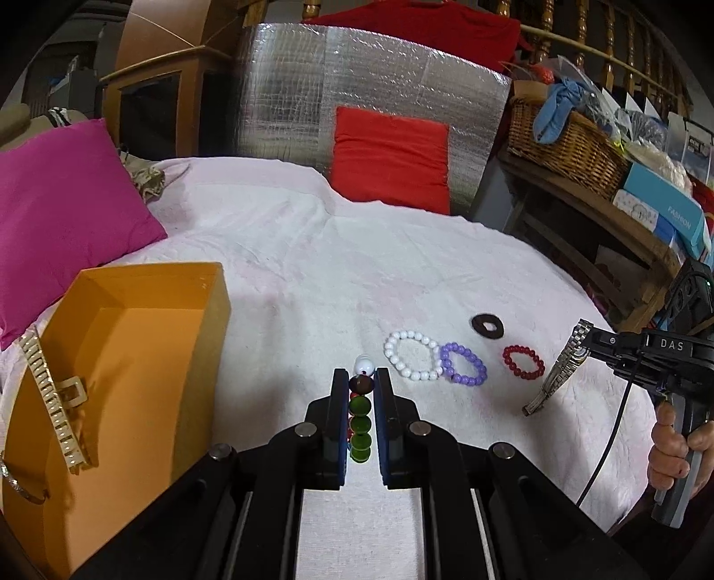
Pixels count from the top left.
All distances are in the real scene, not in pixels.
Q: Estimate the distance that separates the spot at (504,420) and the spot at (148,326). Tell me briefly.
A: Looks like 38.3 cm.
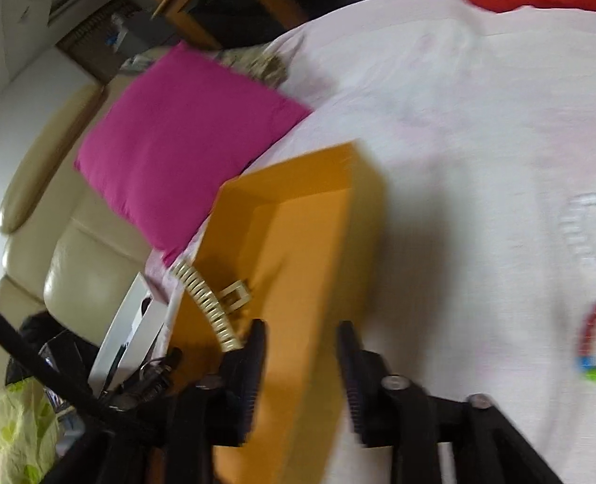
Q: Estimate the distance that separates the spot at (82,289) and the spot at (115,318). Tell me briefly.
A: Looks like 11.8 cm.
